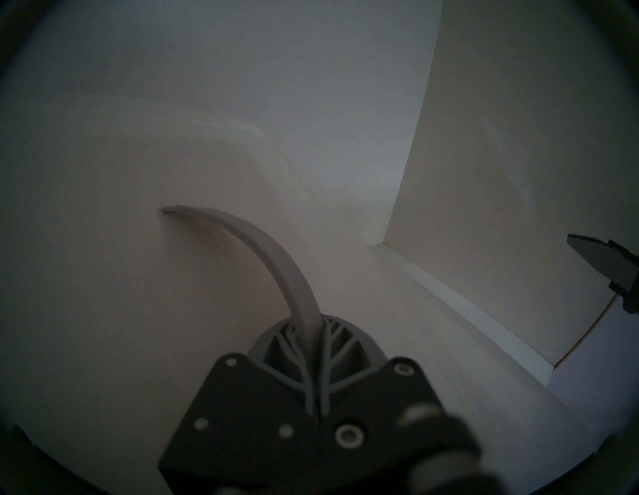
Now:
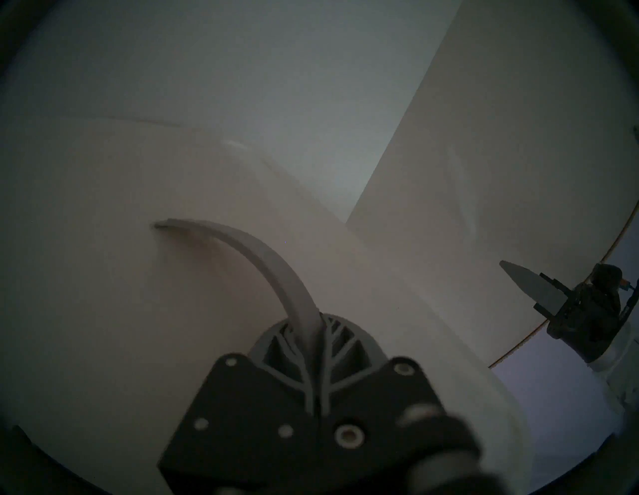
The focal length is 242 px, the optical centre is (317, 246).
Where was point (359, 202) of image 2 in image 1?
[398, 198]
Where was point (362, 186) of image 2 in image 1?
[398, 181]
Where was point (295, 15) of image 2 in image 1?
[279, 30]
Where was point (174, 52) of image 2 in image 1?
[171, 102]
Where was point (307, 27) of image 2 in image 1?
[296, 37]
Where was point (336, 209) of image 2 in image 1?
[375, 210]
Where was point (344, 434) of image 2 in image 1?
on the gripper
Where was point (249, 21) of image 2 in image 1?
[235, 50]
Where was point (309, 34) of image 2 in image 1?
[300, 43]
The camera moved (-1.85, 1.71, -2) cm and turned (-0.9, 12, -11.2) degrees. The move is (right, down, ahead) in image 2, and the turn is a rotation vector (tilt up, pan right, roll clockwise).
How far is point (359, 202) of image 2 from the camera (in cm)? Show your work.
In image 1: (398, 198)
Lens distortion: small
Without the rotation = (398, 198) rotated by (0.9, -12, 11.2) degrees = (353, 208)
Shift in x = 353 − 359 = -6 px, too small to triangulate
Estimated depth ≈ 70.3 cm
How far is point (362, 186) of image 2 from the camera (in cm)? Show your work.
In image 1: (398, 181)
Lens distortion: small
Without the rotation = (398, 181) rotated by (0.9, -12, 11.2) degrees = (356, 192)
Shift in x = 356 − 362 = -6 px, too small to triangulate
Estimated depth ≈ 67.2 cm
